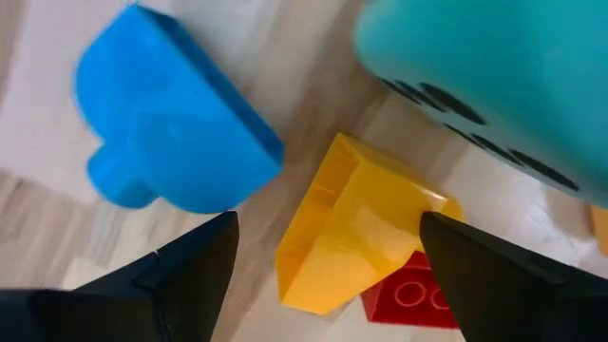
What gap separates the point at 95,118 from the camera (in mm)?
92

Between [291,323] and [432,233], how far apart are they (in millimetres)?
99

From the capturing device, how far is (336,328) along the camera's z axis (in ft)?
0.538

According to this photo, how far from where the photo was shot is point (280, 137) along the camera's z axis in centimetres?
12.7

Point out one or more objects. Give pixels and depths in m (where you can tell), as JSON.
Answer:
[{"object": "yellow brick", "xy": [356, 223], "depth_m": 0.102}, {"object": "cyan dotted die", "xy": [484, 85]}, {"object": "blue brick", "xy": [171, 128], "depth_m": 0.095}, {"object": "red brick", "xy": [412, 296], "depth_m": 0.131}]

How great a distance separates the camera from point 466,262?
83mm

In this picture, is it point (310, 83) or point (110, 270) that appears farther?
point (110, 270)

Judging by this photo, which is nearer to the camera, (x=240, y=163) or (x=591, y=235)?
(x=240, y=163)

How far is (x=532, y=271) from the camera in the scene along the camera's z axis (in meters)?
0.065

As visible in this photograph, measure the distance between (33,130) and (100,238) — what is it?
0.174 feet

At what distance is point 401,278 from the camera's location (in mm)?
128

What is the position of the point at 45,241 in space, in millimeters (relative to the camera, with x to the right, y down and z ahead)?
(-121, 31, 141)

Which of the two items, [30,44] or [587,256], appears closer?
[30,44]

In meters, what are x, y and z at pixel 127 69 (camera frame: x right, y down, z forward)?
(-0.051, -0.030, 0.088)

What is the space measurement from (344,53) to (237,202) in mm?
69

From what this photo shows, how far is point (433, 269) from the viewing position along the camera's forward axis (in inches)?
3.94

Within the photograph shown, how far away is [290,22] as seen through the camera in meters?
0.113
